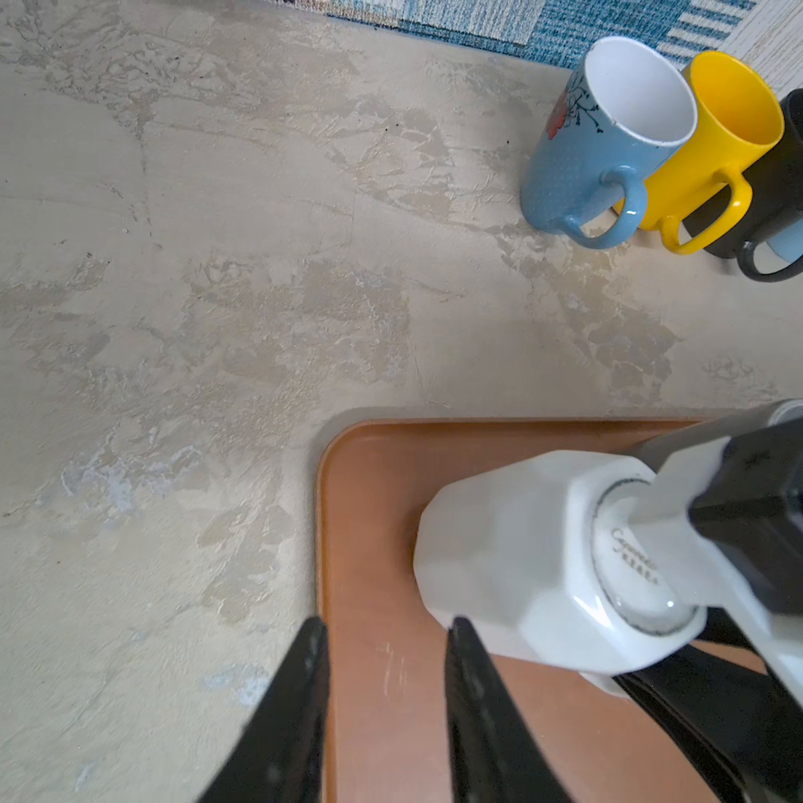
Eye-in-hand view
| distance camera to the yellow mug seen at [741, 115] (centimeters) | 34 |
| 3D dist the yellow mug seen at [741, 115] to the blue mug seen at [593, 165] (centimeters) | 16 |
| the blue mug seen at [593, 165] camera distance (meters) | 0.29 |
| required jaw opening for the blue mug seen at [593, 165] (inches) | 3 |
